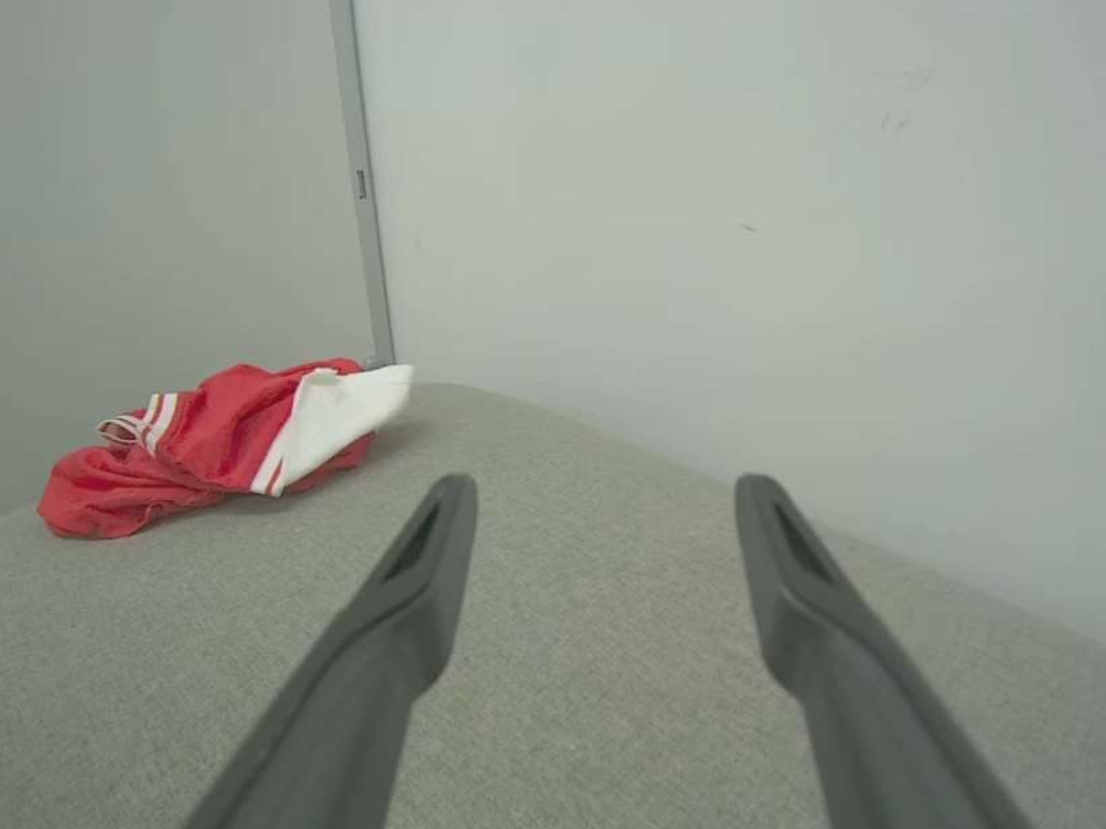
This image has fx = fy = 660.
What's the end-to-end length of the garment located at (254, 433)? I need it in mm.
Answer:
253
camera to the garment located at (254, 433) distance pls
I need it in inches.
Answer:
17.4
